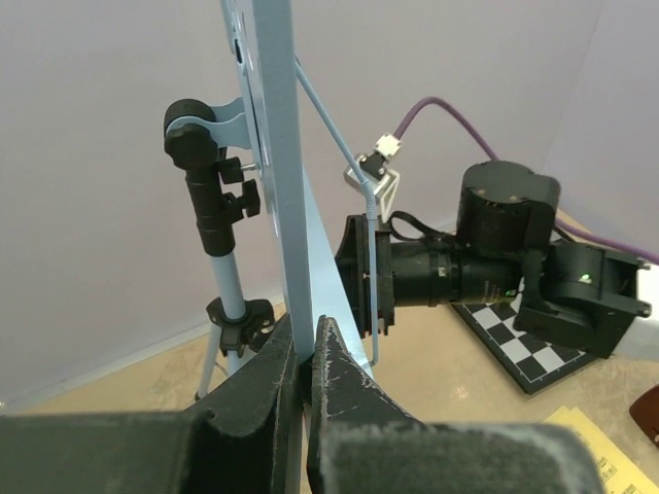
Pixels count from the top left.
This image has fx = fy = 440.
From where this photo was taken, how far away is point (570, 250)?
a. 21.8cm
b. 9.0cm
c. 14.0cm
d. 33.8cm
d
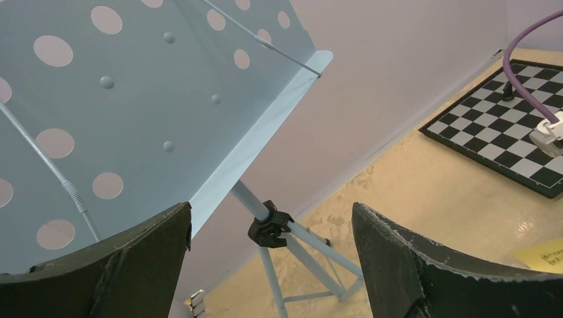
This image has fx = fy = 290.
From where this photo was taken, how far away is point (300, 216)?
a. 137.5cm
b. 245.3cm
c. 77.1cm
c
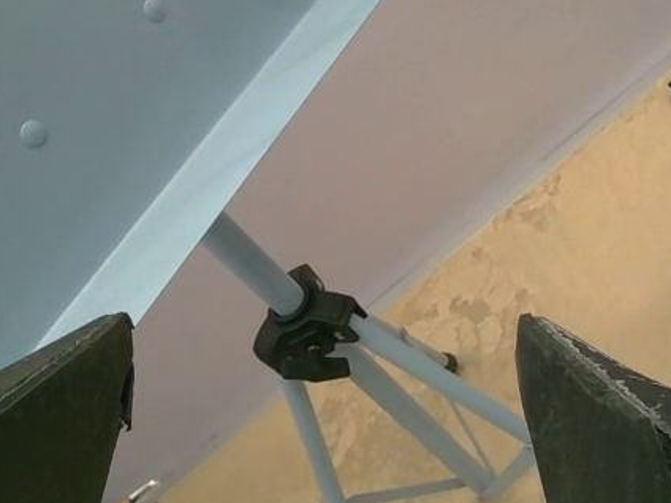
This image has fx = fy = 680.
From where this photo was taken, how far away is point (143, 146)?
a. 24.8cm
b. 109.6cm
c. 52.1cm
a
